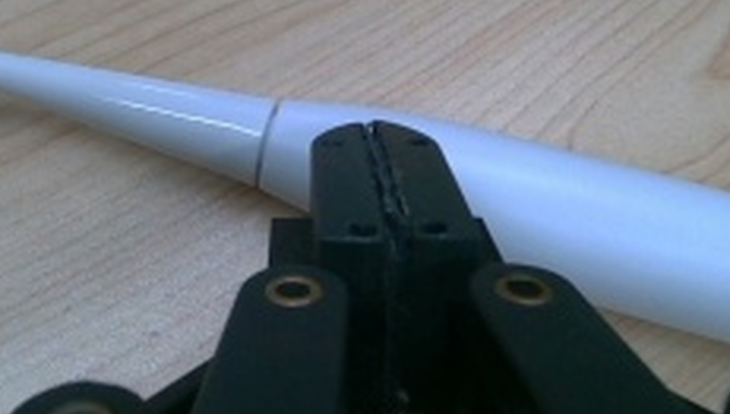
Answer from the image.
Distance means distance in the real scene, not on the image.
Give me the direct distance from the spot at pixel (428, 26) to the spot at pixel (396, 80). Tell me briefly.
Roughly 16mm.
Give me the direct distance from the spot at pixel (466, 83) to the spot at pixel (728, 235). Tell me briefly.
Roughly 55mm.
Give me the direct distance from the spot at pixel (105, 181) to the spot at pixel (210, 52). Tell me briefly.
Roughly 35mm.
